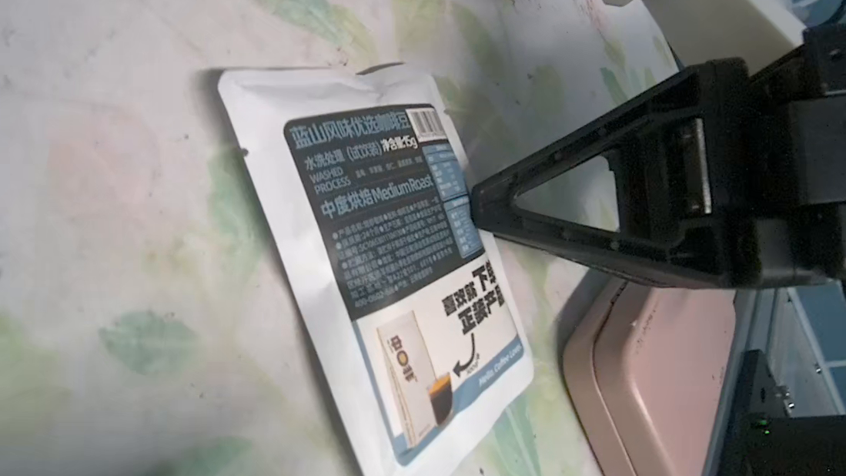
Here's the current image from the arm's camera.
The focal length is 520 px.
**What is the true length of the bag, not its size in pixels? Reply in plain English.**
The longest measurement of the bag is around 12.2 cm.

**Quick one: depth of the bag? Reply in plain English.**
The bag sits 16.0 cm from the camera.

